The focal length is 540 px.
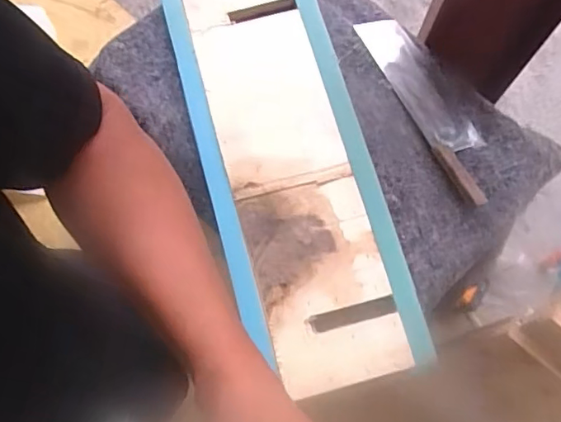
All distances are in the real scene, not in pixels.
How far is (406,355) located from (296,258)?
214 millimetres

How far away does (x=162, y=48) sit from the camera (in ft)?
3.229

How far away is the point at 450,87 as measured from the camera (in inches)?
38.89

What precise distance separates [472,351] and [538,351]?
0.139 m

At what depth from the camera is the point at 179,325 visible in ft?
1.023

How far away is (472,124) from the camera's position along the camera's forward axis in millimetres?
948

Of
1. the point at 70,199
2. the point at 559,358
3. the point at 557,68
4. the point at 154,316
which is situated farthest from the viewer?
the point at 557,68

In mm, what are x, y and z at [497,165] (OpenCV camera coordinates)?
(370, -78, 918)

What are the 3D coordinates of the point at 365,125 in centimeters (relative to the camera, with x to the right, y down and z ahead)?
(14.9, -14.9, 93.7)

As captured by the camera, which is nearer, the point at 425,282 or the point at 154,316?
the point at 154,316

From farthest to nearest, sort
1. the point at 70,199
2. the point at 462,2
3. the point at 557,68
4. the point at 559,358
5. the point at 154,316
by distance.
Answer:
the point at 557,68
the point at 462,2
the point at 559,358
the point at 70,199
the point at 154,316

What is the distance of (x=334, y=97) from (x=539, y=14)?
0.358m

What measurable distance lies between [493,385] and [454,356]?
0.089 metres

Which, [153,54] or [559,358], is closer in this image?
[559,358]

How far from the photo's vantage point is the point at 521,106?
166.5 centimetres

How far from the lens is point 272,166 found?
2.863 ft

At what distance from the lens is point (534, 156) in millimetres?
951

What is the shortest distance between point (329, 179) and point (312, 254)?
0.126 metres

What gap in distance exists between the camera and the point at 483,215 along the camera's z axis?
2.886 ft

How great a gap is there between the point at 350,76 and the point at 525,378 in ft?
1.946

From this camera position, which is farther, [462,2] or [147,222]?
[462,2]

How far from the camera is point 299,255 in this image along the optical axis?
82.8 centimetres

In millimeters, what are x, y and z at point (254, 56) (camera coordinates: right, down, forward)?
(-48, -281, 972)
